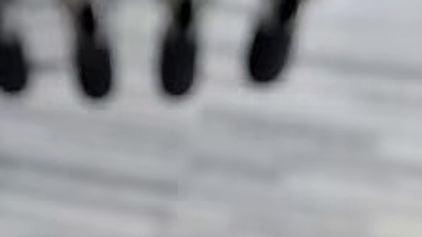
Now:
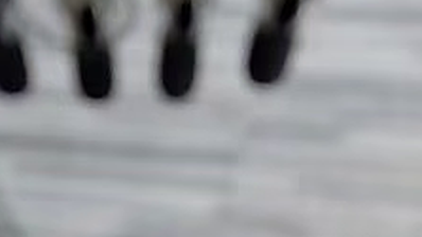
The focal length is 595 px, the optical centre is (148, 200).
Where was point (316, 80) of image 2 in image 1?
[263, 121]
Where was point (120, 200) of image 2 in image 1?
[58, 221]
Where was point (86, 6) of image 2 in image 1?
on the gripper
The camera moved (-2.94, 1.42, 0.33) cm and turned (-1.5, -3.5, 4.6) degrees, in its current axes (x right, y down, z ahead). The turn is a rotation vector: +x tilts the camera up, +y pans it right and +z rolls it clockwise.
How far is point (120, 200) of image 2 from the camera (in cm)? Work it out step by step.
Match in image 1: (58, 221)
Lens distortion: small
Without the rotation = (58, 221) rotated by (1.5, 3.5, -4.6) degrees = (96, 211)
Shift in x = 96 - 120 = -24 px
Pixels from centre = 96 - 148 = -52 px
Depth = (focal length * move right - pixels from centre * move ahead) / shift = (595 * (-2.94) - (-52) * 0.33) / (-24) = (-1749.3 - (-17.16)) / (-24) = -1732.14 / (-24) = 72.2 cm
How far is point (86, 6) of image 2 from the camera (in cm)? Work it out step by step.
Match in image 1: it moves with the camera, so can't triangulate
Depth by eye ~ 14.8 cm
